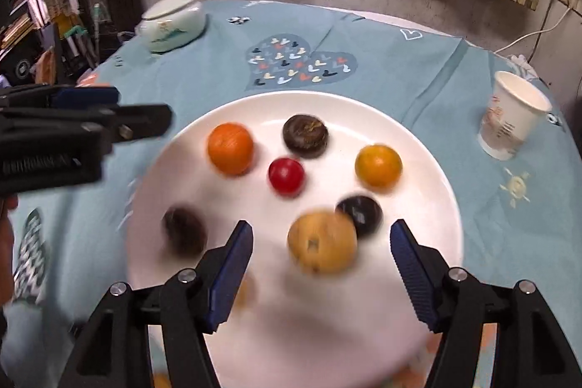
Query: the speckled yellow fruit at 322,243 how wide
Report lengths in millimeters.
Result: Somewhere near 45 millimeters.
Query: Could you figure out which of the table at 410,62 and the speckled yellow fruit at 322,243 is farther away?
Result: The farther one is the table.
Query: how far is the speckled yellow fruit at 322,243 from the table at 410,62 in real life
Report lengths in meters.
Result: Best guess: 0.307 meters.
